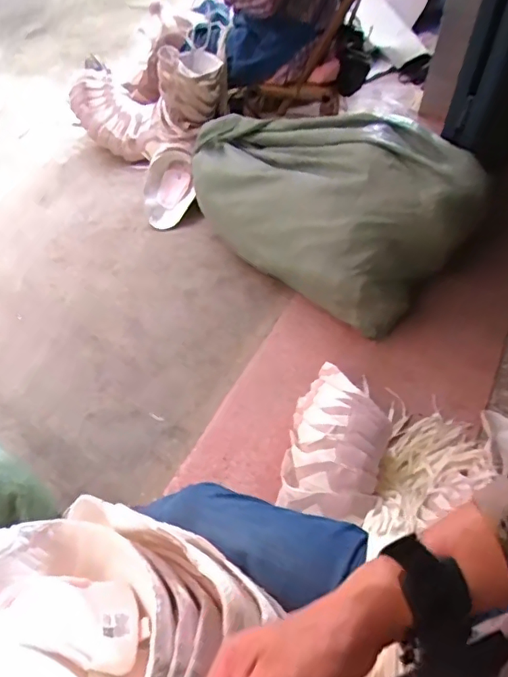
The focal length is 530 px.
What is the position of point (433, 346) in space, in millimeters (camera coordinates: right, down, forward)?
(420, 20, 1231)

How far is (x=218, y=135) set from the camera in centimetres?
138.2

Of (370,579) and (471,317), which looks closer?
(370,579)

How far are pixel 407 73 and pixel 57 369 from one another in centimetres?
216.7

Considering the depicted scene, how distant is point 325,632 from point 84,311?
1.22 metres

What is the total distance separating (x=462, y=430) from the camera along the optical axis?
109.3cm

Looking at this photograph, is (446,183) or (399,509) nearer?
(399,509)

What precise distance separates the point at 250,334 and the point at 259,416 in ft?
0.82

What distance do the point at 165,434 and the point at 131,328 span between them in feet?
1.06

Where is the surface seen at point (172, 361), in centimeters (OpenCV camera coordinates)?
(-19.9, 5.7, 128.5)

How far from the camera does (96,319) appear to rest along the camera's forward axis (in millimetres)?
1343

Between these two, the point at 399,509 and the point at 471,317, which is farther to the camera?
the point at 471,317

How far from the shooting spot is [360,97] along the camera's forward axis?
232.3 centimetres

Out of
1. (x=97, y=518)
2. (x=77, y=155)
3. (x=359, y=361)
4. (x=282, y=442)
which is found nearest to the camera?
(x=97, y=518)

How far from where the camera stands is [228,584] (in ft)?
1.46

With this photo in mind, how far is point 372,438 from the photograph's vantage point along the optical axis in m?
0.94

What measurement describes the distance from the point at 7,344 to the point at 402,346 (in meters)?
0.99

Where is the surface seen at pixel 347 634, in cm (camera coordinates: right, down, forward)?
(5.0, 15.8, 28.0)

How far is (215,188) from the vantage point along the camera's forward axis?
1.40 meters

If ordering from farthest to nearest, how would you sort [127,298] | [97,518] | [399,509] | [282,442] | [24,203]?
[24,203] → [127,298] → [282,442] → [399,509] → [97,518]

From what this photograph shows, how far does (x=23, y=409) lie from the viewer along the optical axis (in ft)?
3.89

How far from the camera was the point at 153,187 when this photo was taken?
1661 millimetres

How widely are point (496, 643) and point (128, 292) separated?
125.9 cm
